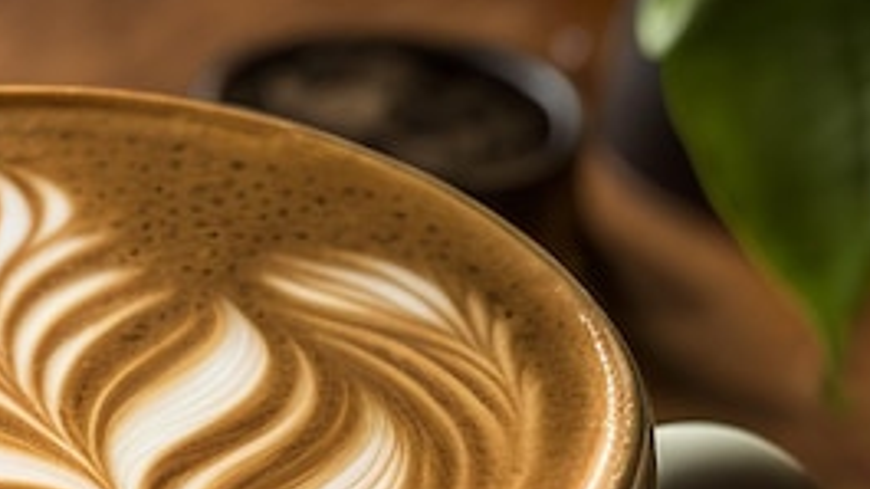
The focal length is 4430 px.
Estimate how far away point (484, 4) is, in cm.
65.5
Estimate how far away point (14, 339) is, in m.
0.420
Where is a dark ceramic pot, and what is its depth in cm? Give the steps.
Location: (428, 113)
Endpoints: (224, 57), (572, 155)
Size in the image = √((572 - 224)² + (155 - 57)²) = 362 px
Physical size ≈ 4.8 cm
Distance from the camera = focal length × physical size / size in the image = 4430 × 4.8 / 362 = 58.7 cm
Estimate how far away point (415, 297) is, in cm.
42.4
